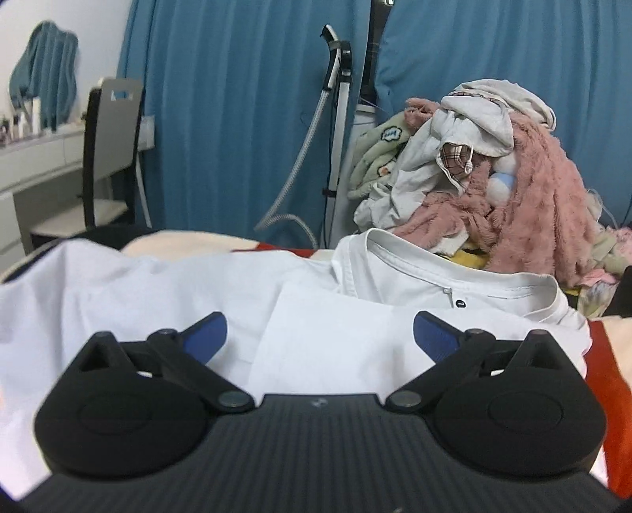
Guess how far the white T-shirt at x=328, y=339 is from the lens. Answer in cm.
19.5
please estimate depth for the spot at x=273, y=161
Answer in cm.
128.7
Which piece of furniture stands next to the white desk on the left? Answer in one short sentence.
A chair stands next to the white desk.
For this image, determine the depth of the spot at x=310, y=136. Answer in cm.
105.0
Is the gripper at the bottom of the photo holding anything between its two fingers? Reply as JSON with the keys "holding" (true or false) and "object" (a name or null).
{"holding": false, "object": null}
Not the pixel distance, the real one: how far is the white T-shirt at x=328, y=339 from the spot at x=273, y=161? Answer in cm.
120.1
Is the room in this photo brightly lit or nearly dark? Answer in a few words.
Brightly lit
